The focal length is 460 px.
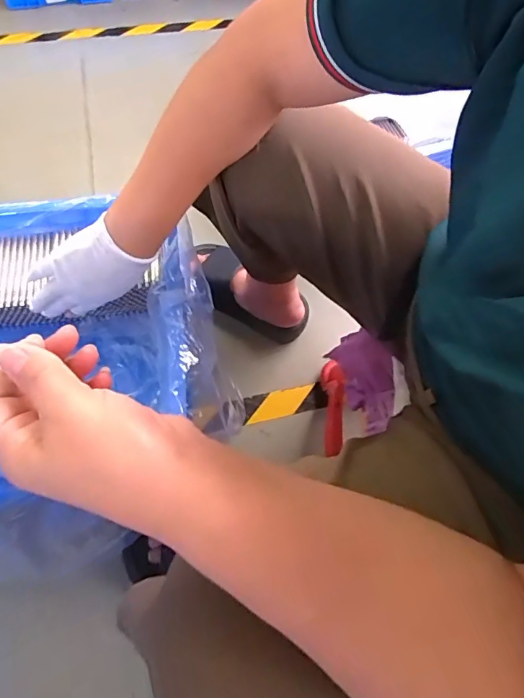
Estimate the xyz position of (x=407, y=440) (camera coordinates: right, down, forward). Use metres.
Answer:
(0.119, 0.067, 0.418)

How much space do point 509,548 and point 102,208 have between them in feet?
1.644

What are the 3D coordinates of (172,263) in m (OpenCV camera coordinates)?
(-0.105, -0.104, 0.508)

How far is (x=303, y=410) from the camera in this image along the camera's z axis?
2.609 feet

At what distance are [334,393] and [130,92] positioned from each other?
0.816 meters

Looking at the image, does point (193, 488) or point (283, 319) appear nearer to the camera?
point (193, 488)

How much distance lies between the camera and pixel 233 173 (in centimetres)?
41.4

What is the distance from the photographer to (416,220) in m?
0.421

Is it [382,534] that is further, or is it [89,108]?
[89,108]

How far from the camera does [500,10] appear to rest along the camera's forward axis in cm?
19.5

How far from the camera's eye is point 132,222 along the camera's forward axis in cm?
41.7

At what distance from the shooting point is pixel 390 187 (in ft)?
1.373

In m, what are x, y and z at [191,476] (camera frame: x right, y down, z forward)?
(-0.034, 0.053, 0.226)

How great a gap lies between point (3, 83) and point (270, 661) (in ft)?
4.280

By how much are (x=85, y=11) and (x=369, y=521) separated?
139.8 centimetres

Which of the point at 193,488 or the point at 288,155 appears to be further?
the point at 288,155

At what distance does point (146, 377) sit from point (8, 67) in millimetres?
994

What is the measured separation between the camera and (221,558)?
22.0 cm

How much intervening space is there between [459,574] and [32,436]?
216mm

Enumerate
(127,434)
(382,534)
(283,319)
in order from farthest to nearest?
(283,319)
(382,534)
(127,434)

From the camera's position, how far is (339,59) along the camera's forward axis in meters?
0.268

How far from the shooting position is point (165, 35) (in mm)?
1062

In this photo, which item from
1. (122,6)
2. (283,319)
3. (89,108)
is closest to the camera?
(283,319)
